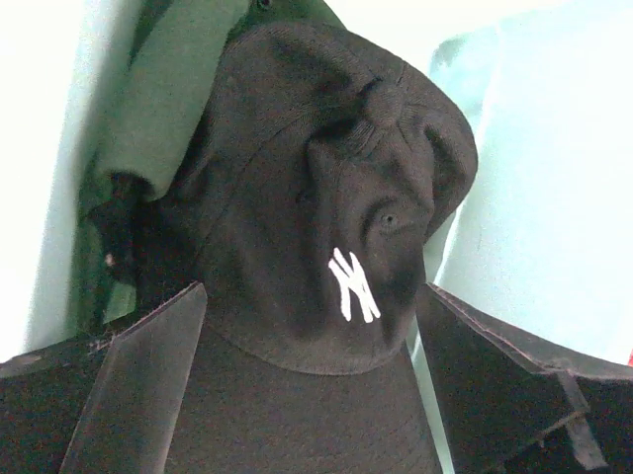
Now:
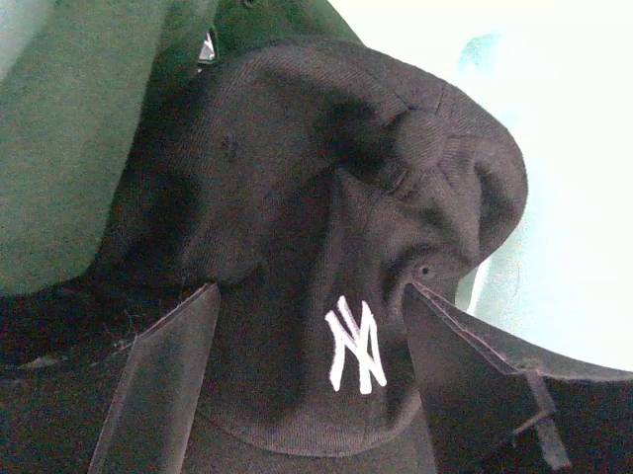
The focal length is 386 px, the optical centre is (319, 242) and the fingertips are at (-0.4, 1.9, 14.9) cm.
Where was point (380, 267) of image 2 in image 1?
[357, 218]
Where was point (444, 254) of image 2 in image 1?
[403, 203]
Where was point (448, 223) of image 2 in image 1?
[406, 175]
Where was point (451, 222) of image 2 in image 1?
[408, 174]
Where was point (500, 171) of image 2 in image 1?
[449, 137]
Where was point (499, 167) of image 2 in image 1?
[448, 133]
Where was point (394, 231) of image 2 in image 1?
[364, 186]
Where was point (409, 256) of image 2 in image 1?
[377, 207]
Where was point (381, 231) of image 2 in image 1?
[354, 186]
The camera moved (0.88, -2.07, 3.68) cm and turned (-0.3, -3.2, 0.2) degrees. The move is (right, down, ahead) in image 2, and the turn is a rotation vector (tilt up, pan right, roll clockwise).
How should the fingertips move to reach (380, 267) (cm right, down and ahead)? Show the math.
In image 1: (357, 218)
Lens distortion: small
Without the rotation = (357, 218) rotated by (0.3, 3.2, -0.2) degrees = (379, 216)
Disparity in y = 216 − 267 = -51 px
Pixels from centre = 216 − 242 = -26 px
Depth = (focal length × move down − pixels from centre × move ahead) / disparity = (386 × (-2.07) − (-26) × 3.68) / (-51) = (-799.02 − (-95.68)) / (-51) = -703.34 / (-51) = 13.8 cm
Right of the camera = (x − centre x) × depth / focal length = (380 − 319) × 13.8 / 386 = 2.2 cm
Down from the camera = (y − centre y) × depth / focal length = (267 − 242) × 13.8 / 386 = 0.9 cm
Offset = (right, down, depth) − fingertips = (2.2, 0.9, 13.8) − (-0.4, 1.9, 14.9) = (2.6, -1.0, -1.1) cm
Would closing now pinch that exact spot? maybe
